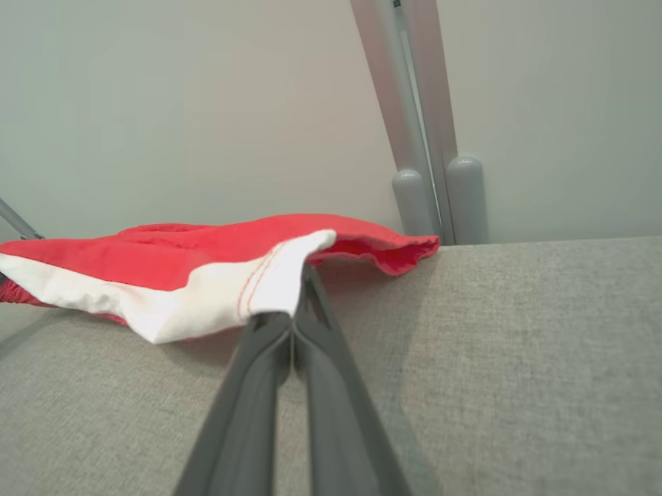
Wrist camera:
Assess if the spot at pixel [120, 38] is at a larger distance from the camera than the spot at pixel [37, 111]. no
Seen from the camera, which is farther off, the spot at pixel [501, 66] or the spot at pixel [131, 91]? spot at pixel [131, 91]
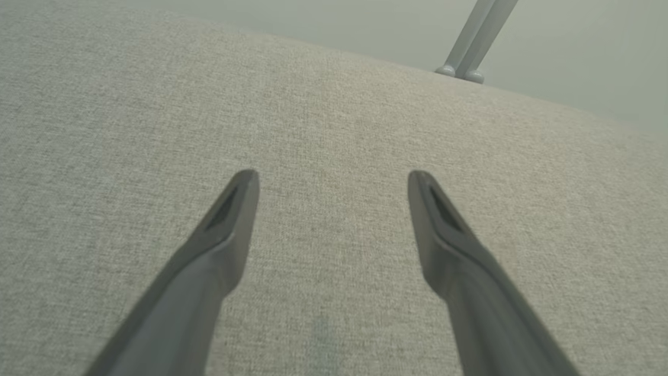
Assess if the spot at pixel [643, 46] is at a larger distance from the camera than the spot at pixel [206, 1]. yes
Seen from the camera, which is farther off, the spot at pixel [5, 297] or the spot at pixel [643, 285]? spot at pixel [643, 285]
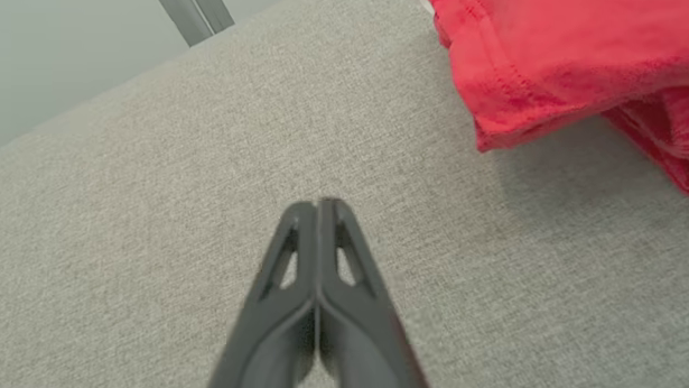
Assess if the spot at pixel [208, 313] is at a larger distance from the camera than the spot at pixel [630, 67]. yes
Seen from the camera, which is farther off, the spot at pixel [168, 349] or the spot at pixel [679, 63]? spot at pixel [168, 349]
